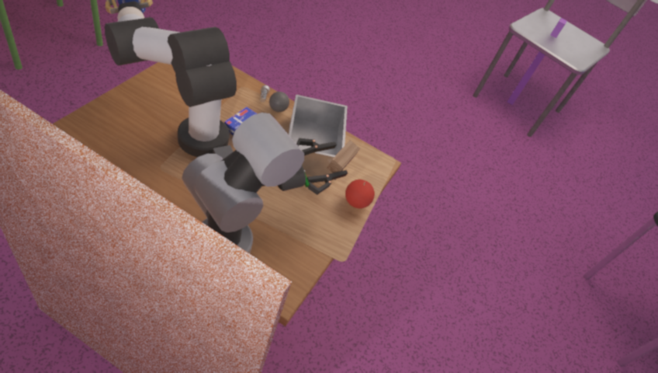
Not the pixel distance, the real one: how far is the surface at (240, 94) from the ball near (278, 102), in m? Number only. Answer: 0.13
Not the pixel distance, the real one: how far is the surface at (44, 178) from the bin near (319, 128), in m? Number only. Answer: 0.70
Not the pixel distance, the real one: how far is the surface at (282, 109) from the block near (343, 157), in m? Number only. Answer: 0.34
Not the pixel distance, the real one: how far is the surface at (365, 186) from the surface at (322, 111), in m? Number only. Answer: 0.29
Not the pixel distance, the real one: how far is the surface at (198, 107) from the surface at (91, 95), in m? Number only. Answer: 1.33
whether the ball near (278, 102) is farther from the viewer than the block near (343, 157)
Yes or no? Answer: yes
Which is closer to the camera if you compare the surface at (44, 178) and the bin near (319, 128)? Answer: surface at (44, 178)
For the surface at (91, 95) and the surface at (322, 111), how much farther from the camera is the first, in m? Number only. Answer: 0.84
